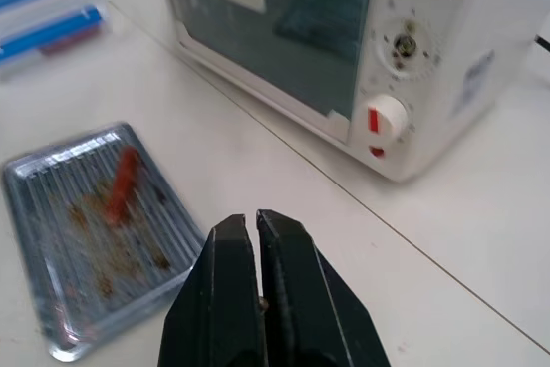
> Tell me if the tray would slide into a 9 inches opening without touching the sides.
yes
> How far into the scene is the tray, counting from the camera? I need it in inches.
12.9 inches
